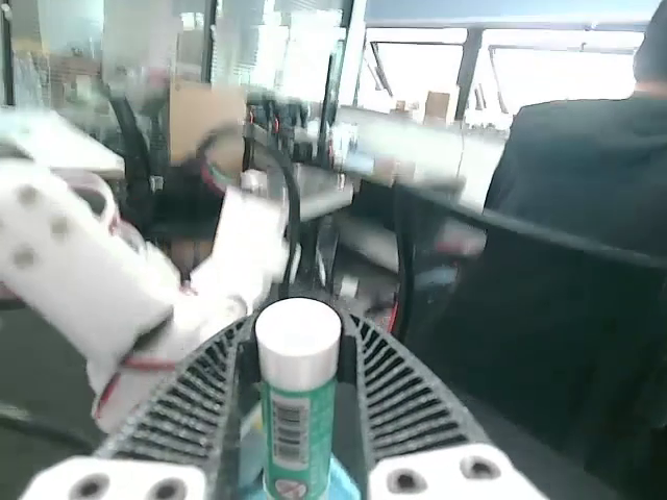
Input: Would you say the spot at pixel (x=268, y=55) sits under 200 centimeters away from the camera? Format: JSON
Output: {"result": false}
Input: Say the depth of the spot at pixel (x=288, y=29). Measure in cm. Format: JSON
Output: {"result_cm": 282.9}
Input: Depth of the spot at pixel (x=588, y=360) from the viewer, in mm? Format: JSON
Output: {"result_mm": 650}
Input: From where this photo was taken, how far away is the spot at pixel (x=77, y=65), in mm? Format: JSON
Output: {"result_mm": 2394}
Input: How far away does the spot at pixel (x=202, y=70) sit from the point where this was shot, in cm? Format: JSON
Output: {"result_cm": 279.9}
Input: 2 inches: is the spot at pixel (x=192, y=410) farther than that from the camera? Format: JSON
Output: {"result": true}
